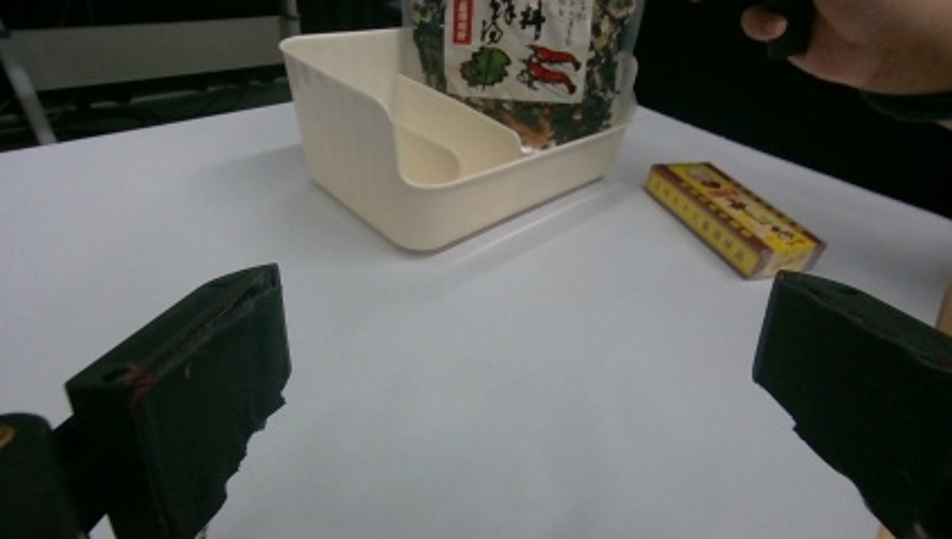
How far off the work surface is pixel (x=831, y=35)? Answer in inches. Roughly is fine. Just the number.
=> 5
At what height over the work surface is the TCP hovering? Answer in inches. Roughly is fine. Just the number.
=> 4
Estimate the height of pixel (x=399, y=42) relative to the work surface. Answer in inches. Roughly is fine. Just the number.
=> 3
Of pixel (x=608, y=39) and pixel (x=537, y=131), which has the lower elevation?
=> pixel (x=537, y=131)
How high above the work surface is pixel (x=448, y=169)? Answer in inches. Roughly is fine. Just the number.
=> 2
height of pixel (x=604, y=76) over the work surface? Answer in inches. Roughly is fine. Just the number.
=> 3
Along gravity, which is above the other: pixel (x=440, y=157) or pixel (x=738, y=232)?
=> pixel (x=440, y=157)
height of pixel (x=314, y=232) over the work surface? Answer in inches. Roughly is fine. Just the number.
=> 0
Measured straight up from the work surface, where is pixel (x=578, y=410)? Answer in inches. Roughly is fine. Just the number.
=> 0
